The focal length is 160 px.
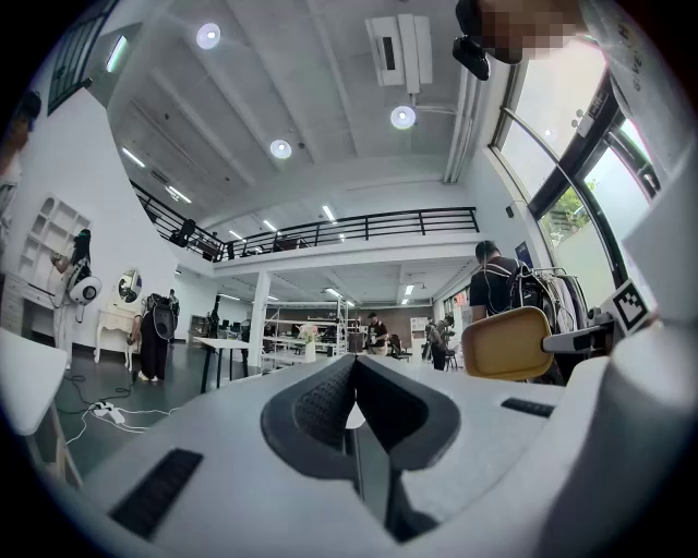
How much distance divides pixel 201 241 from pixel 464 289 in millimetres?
8613

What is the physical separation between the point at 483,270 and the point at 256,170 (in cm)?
674.6

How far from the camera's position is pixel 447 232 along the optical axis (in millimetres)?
3395

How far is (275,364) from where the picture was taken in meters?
3.397

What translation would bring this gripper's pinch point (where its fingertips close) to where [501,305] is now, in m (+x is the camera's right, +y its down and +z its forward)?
(0.974, 0.146, 0.751)

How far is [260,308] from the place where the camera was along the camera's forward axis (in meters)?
3.518

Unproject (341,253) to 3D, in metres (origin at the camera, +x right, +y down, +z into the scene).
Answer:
(-0.215, -0.466, 3.411)

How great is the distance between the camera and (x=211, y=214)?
224.55 inches

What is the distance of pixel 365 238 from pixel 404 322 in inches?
163.47

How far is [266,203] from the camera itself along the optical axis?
5021mm

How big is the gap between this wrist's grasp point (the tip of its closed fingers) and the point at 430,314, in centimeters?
689.4

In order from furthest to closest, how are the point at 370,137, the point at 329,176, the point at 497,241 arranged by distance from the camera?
the point at 329,176
the point at 370,137
the point at 497,241

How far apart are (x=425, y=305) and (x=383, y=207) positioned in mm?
4237

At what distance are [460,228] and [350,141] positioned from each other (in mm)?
3893

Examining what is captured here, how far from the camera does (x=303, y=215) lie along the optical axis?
6619 millimetres

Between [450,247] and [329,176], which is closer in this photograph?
[450,247]

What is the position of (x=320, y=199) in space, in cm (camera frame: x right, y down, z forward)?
(-122.7, -289.8, 591.2)

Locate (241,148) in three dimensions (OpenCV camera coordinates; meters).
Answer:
(-3.516, -4.045, 3.871)

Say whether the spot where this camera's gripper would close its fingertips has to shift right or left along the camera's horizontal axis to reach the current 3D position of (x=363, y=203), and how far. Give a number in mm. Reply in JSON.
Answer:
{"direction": "right", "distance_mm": 302}

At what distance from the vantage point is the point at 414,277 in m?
4.732

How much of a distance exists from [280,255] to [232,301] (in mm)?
5637

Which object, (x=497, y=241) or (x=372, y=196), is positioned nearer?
(x=497, y=241)

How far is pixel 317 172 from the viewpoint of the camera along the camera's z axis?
15.348 feet

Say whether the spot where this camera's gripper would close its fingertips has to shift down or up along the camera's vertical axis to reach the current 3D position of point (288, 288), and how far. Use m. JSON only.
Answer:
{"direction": "down", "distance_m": 0.409}

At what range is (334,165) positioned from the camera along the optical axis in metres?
4.567

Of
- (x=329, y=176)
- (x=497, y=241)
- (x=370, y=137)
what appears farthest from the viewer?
(x=329, y=176)

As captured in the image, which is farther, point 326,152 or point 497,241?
point 326,152
